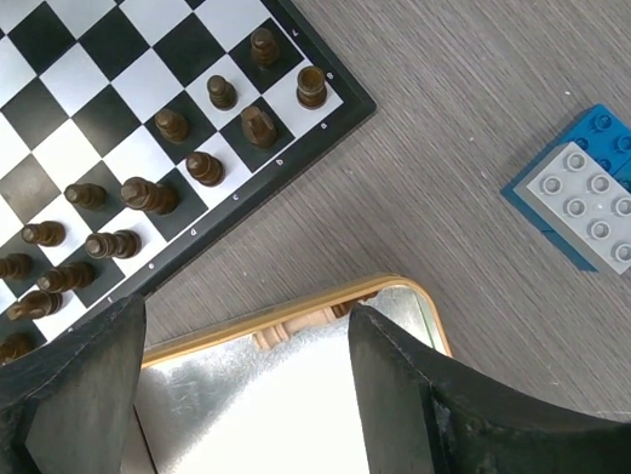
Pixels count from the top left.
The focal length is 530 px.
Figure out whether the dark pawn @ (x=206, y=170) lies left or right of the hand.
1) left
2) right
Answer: 1
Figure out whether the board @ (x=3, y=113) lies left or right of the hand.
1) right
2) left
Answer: 2
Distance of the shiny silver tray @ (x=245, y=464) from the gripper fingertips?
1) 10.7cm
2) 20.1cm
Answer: 2
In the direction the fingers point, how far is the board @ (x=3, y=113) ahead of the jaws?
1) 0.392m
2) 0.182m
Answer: 2
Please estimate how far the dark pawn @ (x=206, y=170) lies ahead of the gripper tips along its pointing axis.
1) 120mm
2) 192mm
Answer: 1
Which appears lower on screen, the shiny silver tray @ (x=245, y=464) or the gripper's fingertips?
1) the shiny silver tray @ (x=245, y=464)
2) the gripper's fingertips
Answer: 1
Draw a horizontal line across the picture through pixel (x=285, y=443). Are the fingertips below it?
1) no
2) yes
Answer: 1
